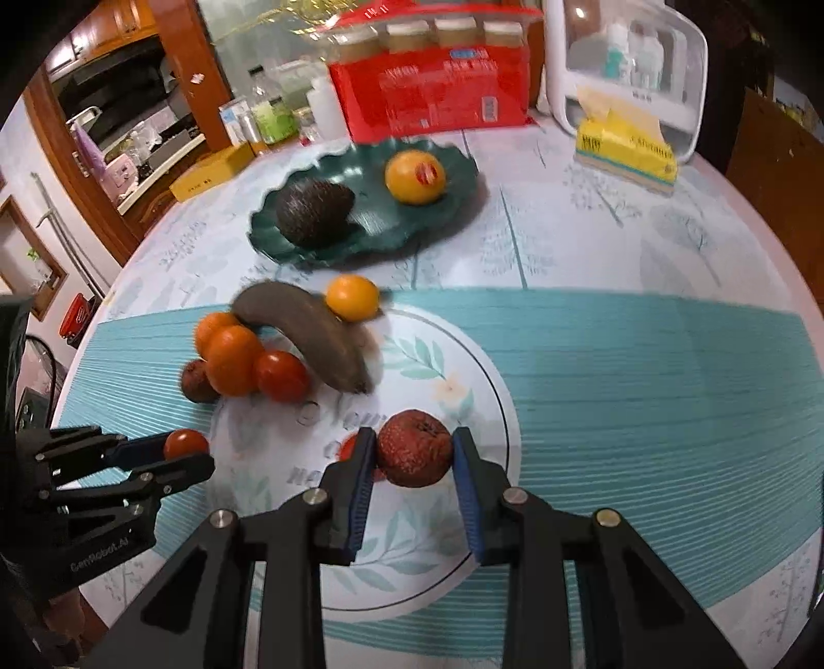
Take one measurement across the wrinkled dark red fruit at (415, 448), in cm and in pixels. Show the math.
Physical span ≈ 2.9 cm
Edge pixels: (415, 409), (415, 488)
Span in pixels = 488 - 409 = 79 px
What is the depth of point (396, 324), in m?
0.21
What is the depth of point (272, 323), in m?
0.20
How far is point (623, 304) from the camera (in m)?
0.19
